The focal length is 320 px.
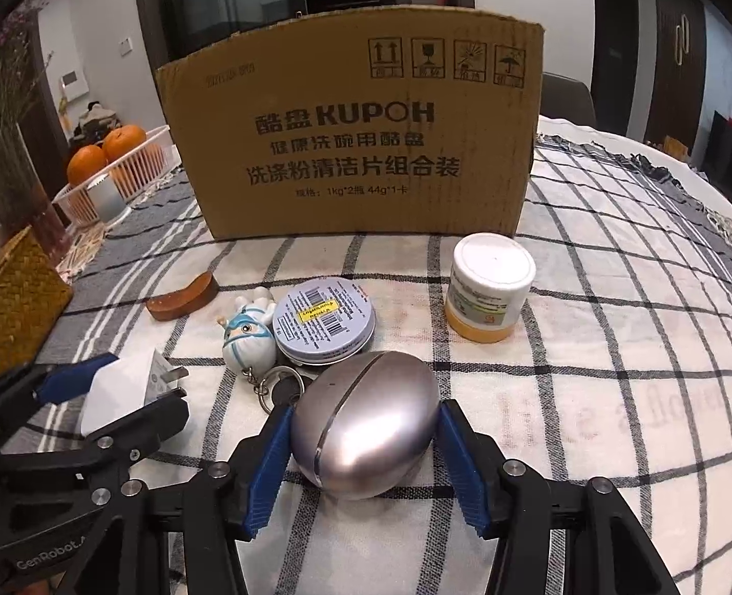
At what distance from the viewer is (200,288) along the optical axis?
0.604ft

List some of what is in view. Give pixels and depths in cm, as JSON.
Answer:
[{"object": "toy keychain", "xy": [250, 340], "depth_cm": 13.3}, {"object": "white-capped jar", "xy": [490, 294], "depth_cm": 12.5}, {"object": "cardboard box", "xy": [355, 143], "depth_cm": 16.6}, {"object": "round blue tin", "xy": [325, 322], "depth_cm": 14.3}, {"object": "silver egg", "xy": [365, 427], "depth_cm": 9.1}]

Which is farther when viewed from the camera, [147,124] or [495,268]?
[147,124]

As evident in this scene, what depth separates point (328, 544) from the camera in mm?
91

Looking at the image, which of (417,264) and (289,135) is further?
(417,264)

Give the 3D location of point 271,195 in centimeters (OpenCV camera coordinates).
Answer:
(-6.3, -7.0, 19.8)

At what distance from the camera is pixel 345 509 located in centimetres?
10.1

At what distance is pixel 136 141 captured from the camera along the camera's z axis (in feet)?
1.128

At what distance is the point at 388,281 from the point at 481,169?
0.088 m

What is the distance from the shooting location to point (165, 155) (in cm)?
42.4

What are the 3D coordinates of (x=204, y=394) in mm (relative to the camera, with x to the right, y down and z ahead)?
(-83, 48, 141)

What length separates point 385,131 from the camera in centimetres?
15.9

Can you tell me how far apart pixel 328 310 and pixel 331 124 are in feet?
0.342

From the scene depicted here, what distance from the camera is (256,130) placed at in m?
0.163

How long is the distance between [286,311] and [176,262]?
14.7 cm

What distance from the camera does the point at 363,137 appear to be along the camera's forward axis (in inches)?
6.41

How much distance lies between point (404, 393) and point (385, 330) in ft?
0.204

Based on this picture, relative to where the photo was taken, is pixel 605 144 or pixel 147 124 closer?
pixel 605 144
